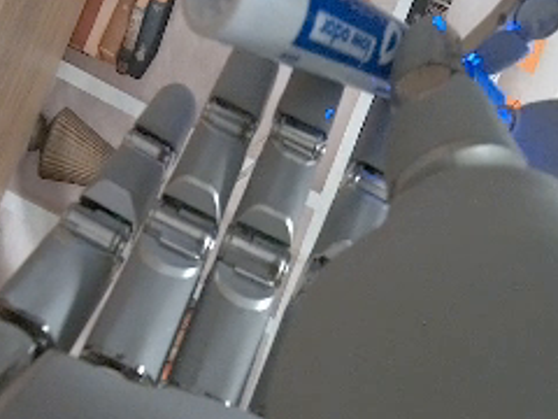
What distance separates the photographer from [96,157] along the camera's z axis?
0.575 meters

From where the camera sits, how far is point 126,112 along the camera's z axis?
1.931 ft

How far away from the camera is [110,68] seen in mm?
592

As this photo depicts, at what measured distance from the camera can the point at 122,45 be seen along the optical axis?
1.952 ft

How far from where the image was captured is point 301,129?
0.140 metres

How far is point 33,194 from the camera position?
558 millimetres

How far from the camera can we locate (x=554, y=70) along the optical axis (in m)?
0.714

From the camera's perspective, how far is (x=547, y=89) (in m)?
0.710

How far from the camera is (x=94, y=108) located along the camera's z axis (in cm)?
58.3

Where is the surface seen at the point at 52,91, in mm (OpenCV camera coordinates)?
(-255, -119, 575)
